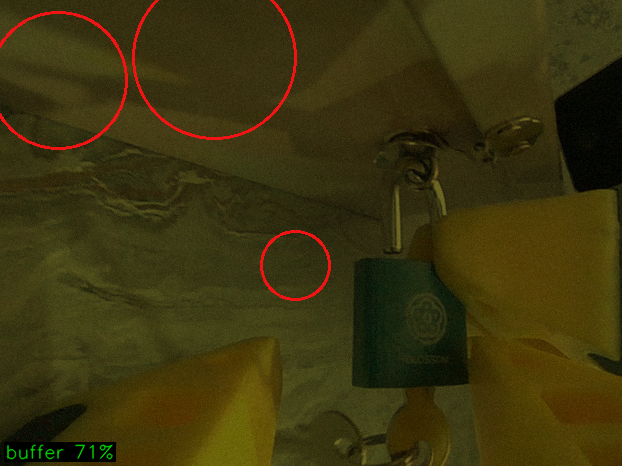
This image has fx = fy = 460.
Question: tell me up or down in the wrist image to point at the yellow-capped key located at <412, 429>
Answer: down

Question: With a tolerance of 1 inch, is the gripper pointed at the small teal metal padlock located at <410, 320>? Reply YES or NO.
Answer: YES

